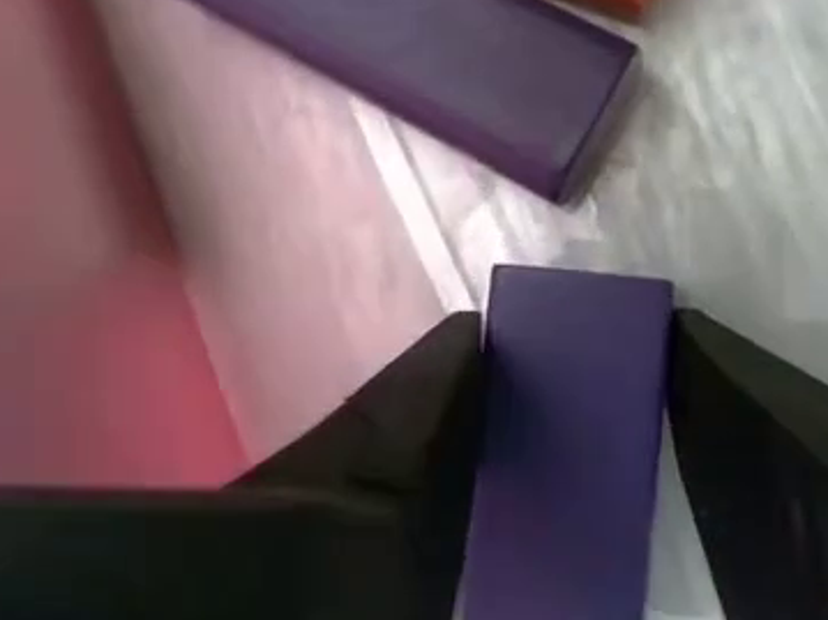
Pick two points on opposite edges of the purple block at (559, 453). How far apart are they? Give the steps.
Actual size ≈ 2.1 cm
Edge pixels: (483, 446), (657, 462)
Size in the image = √((657 − 483)² + (462 − 446)²) = 175 px
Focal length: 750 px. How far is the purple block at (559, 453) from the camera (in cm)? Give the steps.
Depth = focal length × actual size / size in the image = 750 × 2.1 / 175 = 9.0 cm
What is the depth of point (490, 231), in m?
0.11
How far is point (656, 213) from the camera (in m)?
0.10
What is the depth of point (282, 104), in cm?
11.3
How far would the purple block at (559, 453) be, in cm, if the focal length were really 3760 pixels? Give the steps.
Depth = focal length × actual size / size in the image = 3760 × 2.1 / 175 = 45.1 cm
